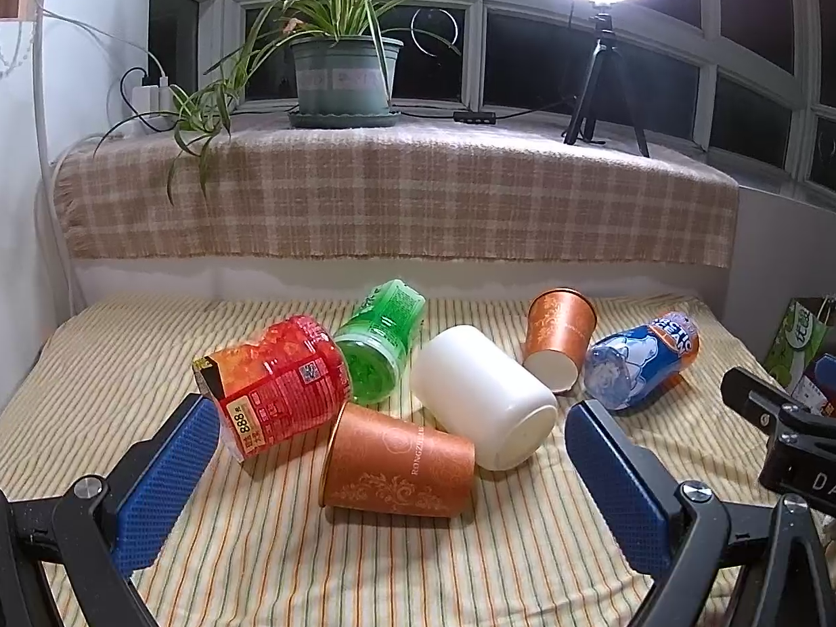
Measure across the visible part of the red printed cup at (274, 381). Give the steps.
True size: about 7.1 cm
Edges: (256, 341), (299, 434)
Apparent size = sqrt((299 - 256)^2 + (434 - 341)^2) = 102 px
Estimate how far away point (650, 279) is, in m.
0.502
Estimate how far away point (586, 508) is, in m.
0.239
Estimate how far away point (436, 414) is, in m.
0.296
